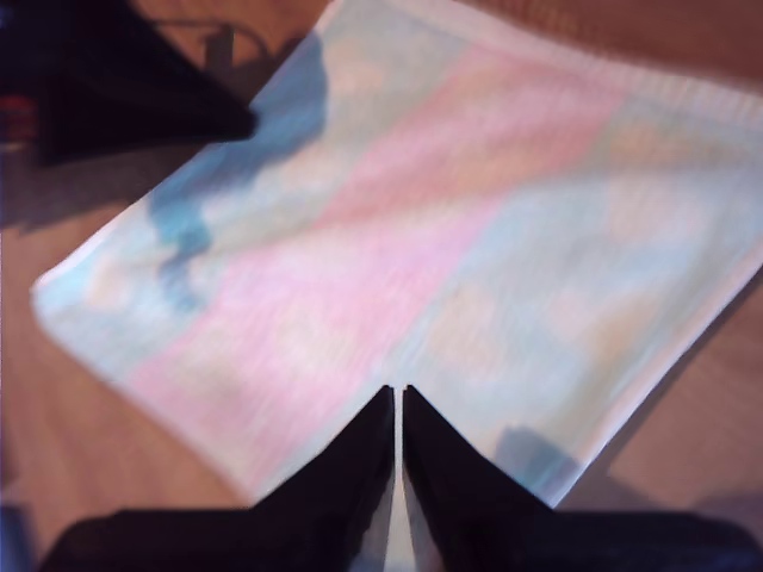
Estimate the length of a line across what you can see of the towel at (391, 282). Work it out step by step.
Actual size ≈ 23.6 cm
Opposite edges: (225, 475), (588, 55)
Apparent size = √((588 − 225)² + (475 − 55)²) = 555 px
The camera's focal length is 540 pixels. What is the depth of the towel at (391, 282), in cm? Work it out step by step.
Depth = focal length × actual size ÷ apparent size = 540 × 23.6 ÷ 555 = 23.0 cm
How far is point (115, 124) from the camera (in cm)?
21.7
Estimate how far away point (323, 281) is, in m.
0.234
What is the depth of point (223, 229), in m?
0.257
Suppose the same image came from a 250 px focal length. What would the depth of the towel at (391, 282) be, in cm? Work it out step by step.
Depth = focal length × actual size ÷ apparent size = 250 × 23.6 ÷ 555 = 10.6 cm
